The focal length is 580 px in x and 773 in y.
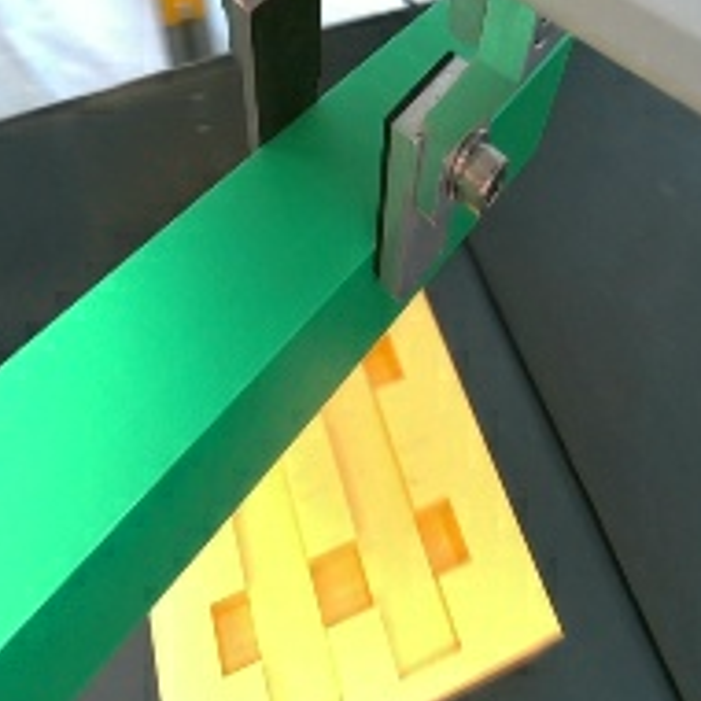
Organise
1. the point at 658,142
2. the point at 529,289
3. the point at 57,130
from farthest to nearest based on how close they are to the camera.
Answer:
the point at 529,289
the point at 658,142
the point at 57,130

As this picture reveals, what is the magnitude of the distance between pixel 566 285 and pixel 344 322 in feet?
1.157

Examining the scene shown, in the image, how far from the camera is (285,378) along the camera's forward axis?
0.136 metres

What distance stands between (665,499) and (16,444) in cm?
40.3

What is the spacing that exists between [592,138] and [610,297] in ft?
0.316

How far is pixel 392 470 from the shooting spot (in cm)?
39.5

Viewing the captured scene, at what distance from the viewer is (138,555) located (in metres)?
0.116

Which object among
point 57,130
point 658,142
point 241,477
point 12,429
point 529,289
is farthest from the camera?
point 529,289

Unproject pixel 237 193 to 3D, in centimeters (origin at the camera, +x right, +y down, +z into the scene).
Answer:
(-2.9, -3.1, 14.8)

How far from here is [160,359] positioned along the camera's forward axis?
0.122 metres

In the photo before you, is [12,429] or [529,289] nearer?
[12,429]

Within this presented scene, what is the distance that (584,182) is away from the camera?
17.90 inches

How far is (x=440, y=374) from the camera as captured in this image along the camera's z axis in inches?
16.29

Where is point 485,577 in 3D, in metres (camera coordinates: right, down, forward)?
(0.081, 0.103, 0.359)

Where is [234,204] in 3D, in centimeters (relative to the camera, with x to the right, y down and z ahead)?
(-3.0, -2.8, 14.6)

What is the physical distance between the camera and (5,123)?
0.367 metres

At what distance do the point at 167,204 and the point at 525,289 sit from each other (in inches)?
11.60

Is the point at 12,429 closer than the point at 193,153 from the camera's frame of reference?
Yes

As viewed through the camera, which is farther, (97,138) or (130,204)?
(130,204)

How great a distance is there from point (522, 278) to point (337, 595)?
9.73 inches

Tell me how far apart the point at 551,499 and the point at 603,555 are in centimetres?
4.3

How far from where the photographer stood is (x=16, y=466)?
0.353ft

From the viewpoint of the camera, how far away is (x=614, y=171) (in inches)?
17.35
